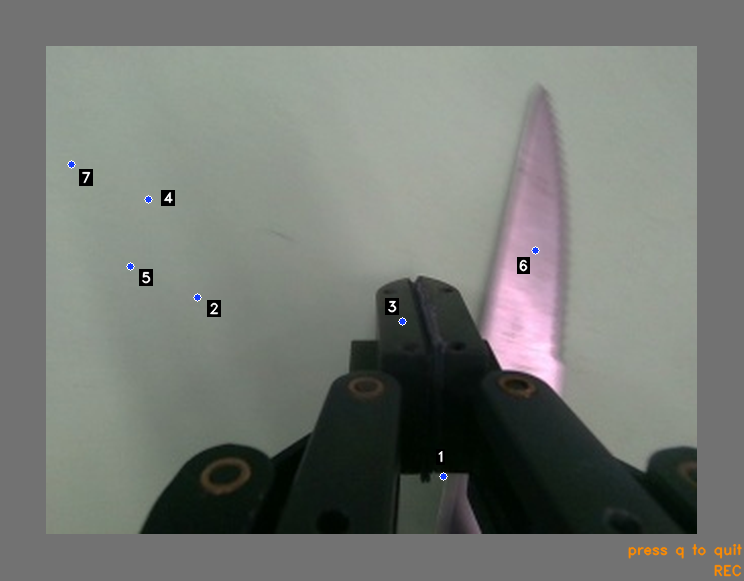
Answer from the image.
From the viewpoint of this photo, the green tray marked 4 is 0.125 metres away.
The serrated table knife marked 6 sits 0.110 metres from the camera.
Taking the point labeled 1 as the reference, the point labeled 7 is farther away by 0.044 metres.
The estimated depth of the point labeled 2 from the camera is 0.119 metres.
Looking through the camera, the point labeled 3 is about 0.083 metres away.
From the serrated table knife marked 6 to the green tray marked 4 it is 0.106 metres.
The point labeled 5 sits 0.122 metres from the camera.
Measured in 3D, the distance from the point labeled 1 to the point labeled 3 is 0.032 metres.
